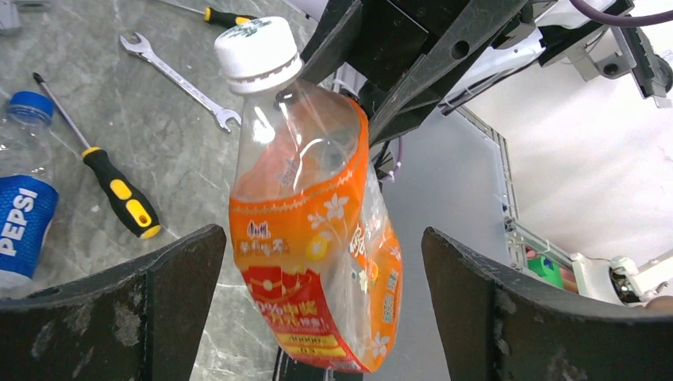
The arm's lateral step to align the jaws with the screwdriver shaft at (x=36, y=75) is 294 mm to the left.
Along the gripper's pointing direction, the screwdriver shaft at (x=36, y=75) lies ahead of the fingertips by 219 mm.
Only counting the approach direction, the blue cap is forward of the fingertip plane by 167 mm.
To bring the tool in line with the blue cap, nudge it left.
